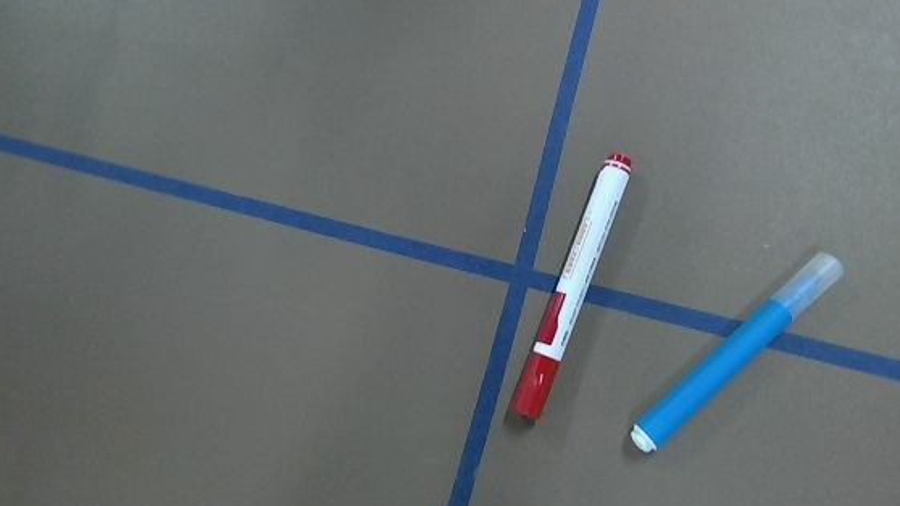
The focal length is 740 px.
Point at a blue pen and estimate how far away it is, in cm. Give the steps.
Pixel: (821, 273)
Edges: (638, 443), (835, 258)
Apparent size = sqrt((835 - 638)**2 + (443 - 258)**2) = 270 px
True size ~ 13.4 cm
Distance = focal length * true size / apparent size = 740 * 13.4 / 270 = 36.7 cm
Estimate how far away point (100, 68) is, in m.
0.461
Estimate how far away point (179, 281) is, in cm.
42.0
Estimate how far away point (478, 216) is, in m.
0.407
